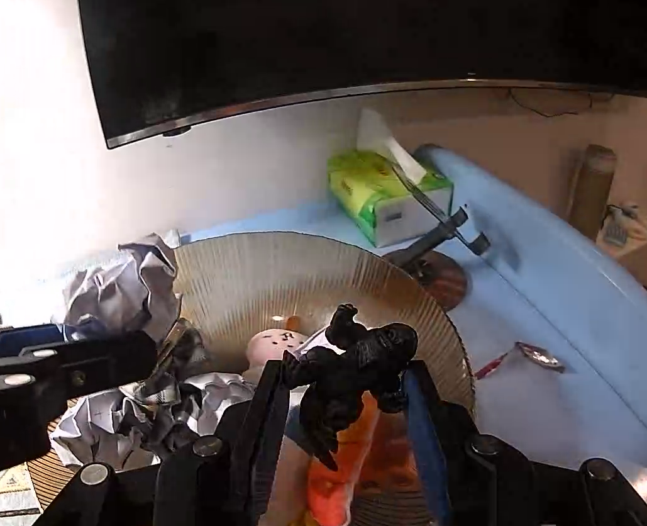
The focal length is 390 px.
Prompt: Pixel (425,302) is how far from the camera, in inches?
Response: about 9.3 inches

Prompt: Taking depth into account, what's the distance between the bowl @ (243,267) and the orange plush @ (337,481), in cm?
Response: about 19.9 centimetres

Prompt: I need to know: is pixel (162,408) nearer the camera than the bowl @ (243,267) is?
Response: yes

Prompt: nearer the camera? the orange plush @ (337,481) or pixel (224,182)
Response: the orange plush @ (337,481)

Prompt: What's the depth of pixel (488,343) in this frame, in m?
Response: about 0.281 metres

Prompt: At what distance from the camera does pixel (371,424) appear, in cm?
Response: about 15.9 centimetres

